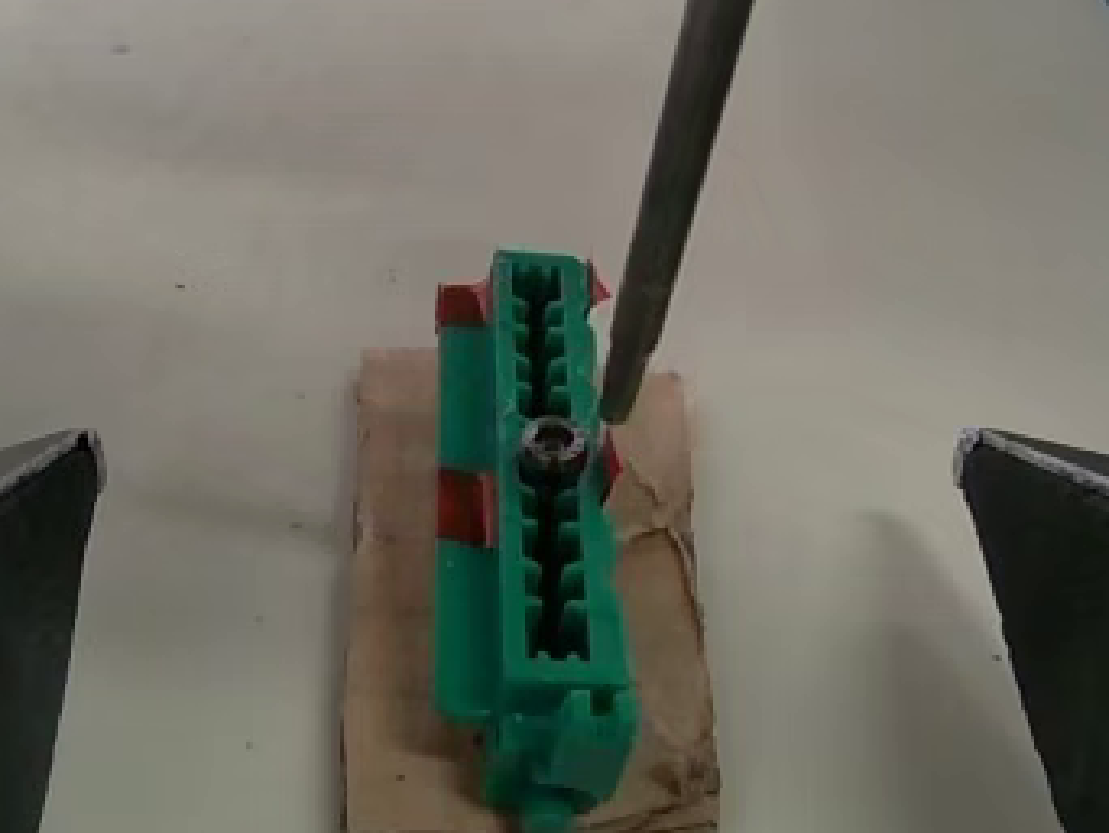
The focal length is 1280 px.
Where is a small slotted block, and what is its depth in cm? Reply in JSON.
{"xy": [533, 649], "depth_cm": 8.6}
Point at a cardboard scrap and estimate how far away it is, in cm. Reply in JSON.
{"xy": [416, 818], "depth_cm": 8.7}
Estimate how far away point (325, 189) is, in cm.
13.6
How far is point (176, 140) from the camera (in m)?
0.141
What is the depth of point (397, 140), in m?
0.143
